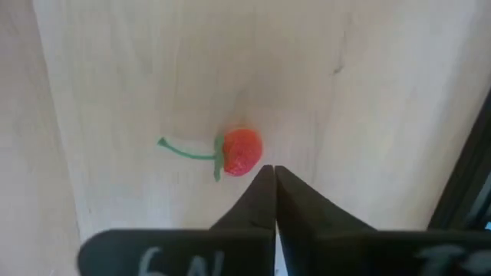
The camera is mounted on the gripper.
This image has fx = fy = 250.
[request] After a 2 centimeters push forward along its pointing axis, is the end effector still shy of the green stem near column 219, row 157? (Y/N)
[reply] Y
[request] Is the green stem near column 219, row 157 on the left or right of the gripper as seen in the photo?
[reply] The answer is left.
